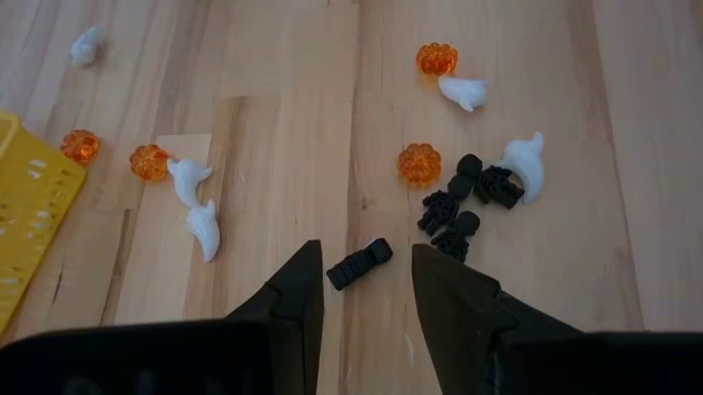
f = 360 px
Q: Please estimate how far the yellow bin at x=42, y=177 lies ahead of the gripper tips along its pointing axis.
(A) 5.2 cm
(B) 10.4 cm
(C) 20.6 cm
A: B
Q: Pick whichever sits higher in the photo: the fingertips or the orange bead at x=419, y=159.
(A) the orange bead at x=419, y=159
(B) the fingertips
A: A
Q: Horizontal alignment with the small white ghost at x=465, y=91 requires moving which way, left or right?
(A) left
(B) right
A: B
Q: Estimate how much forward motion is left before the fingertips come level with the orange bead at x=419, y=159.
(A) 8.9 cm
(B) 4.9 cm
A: A
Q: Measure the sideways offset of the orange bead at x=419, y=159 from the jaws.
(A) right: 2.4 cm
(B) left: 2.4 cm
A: A
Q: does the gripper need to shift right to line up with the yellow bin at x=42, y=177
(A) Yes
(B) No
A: B
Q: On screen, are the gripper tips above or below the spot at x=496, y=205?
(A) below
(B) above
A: A
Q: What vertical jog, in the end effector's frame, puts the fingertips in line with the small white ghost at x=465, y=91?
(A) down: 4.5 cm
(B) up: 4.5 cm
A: B
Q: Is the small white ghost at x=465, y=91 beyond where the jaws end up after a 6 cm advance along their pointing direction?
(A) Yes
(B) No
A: A
